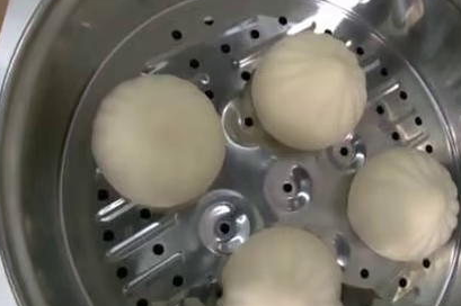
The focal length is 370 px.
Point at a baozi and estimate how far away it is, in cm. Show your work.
Location: (158, 140)
Endpoints: (138, 78), (176, 205)
Size in the image = sqrt((176 - 138)^2 + (205 - 78)^2) = 133 px
Physical size: about 7.1 cm
Distance = focal length * physical size / size in the image = 370 * 7.1 / 133 = 19.8 cm
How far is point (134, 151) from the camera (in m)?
0.186
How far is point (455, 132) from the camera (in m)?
0.262
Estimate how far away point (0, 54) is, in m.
0.355
